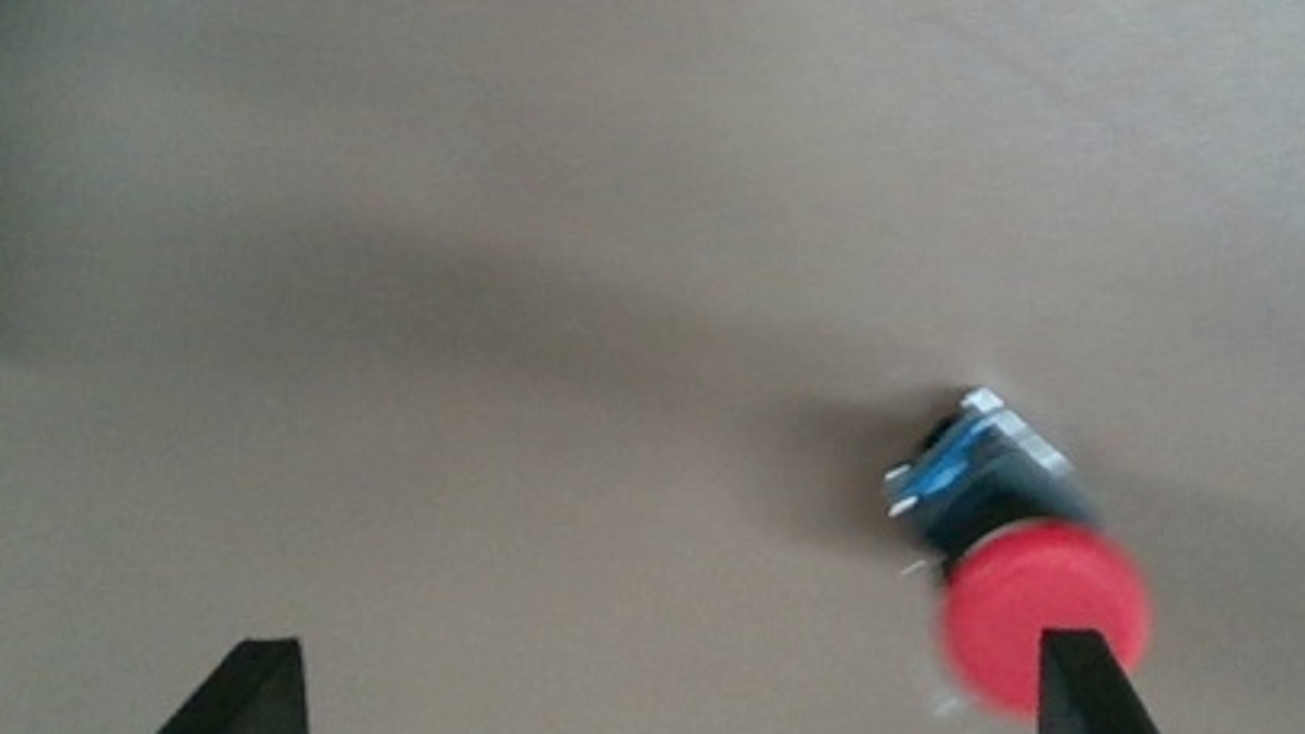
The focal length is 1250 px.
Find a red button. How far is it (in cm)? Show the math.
Position in the image: (1037, 578)
Edges: (947, 657), (1134, 567)
Size in pixels = √((1134 - 947)² + (657 - 567)²) = 208 px
Actual size ≈ 3.9 cm
Distance from the camera = focal length · actual size / size in pixels = 1250 · 3.9 / 208 = 23.4 cm
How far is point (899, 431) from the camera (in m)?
0.302
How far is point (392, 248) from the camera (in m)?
0.295
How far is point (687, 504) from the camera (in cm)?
30.6
